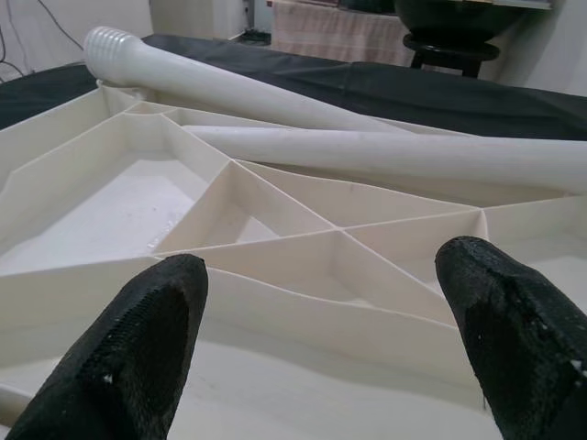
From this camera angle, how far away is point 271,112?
0.338 m

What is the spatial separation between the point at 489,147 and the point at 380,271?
14.2 centimetres

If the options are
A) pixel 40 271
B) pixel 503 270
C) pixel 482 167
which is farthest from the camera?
pixel 482 167

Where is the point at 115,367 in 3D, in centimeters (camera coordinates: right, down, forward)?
(-2.9, 2.4, 6.0)

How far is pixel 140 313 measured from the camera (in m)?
0.069

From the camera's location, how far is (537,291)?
6.9 cm

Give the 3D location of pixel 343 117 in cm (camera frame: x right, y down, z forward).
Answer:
(4.3, -8.6, 32.9)

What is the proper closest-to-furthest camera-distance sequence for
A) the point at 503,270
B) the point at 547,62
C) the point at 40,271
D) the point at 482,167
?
the point at 503,270 → the point at 40,271 → the point at 482,167 → the point at 547,62

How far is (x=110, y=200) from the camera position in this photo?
0.936 feet

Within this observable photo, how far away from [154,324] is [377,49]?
1366 millimetres

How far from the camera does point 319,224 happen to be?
23.2 centimetres

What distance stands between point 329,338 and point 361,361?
1.9cm

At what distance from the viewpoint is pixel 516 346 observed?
0.223 feet

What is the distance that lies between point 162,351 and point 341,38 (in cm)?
137.1

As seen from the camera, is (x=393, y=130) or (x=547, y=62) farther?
(x=547, y=62)

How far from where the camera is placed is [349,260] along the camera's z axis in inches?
8.37

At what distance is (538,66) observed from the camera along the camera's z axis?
0.969m

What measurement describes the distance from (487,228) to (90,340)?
0.793 ft

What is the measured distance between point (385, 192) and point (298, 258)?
0.283 feet

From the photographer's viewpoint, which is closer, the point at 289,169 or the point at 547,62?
the point at 289,169

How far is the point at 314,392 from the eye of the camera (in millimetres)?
172

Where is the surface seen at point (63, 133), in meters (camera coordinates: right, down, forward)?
(-0.198, -0.071, 0.323)

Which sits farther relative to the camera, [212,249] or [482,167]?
[482,167]
